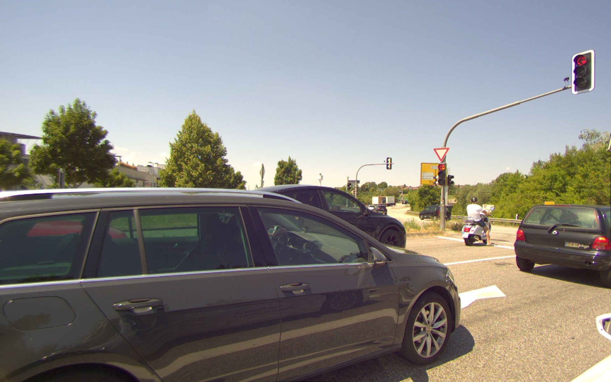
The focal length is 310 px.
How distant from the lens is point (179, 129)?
88.0 ft

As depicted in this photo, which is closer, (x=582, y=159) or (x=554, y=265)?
(x=554, y=265)

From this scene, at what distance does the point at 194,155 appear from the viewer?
26.0 meters

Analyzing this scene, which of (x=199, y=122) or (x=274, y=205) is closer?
(x=274, y=205)

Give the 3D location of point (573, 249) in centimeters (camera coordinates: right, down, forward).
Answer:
(484, 98, 570)

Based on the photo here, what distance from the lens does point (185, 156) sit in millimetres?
26318

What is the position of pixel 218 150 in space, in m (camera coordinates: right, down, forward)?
(-7.80, -3.54, 27.22)

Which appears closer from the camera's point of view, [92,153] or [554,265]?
[554,265]

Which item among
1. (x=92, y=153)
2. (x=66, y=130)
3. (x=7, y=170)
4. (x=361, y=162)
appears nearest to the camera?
(x=66, y=130)

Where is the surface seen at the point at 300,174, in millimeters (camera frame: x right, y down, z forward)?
(-1118, -2836, 49272)

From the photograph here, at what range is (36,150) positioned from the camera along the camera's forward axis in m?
21.3

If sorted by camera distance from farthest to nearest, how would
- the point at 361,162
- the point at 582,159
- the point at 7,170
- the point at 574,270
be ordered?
the point at 582,159 → the point at 361,162 → the point at 7,170 → the point at 574,270

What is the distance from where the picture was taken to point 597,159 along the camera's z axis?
3737 centimetres

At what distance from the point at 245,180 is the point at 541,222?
4194 cm

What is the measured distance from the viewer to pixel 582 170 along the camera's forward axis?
3783 cm

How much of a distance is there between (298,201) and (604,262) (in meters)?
6.13

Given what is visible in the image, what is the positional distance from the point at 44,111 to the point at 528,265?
2895 centimetres

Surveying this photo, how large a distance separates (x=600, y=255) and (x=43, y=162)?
29046mm

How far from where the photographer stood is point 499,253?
8368 mm

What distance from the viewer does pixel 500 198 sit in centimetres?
5717

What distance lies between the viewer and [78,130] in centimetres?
2330

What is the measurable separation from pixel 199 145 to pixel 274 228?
2486 centimetres

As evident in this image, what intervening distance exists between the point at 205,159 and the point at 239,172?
1995 centimetres
